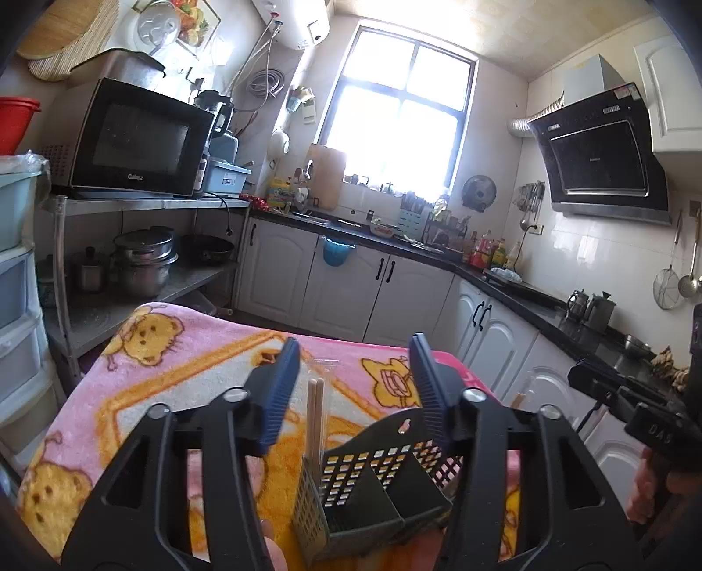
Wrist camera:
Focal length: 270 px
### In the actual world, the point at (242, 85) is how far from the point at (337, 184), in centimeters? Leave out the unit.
102

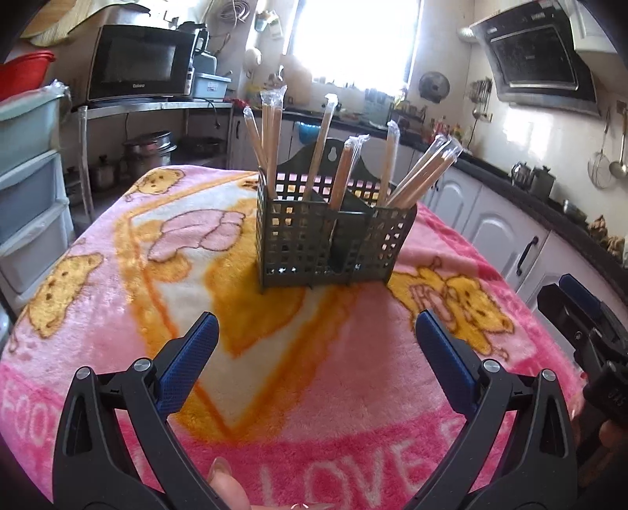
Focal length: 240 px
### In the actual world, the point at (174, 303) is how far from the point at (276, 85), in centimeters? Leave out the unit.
184

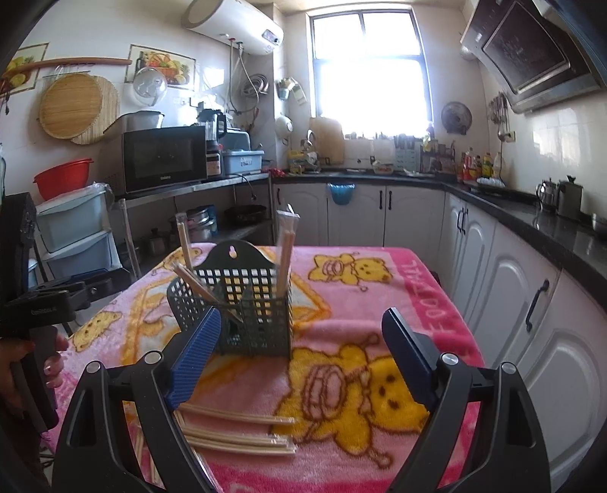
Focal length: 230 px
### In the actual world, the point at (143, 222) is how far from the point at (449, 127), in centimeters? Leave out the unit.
237

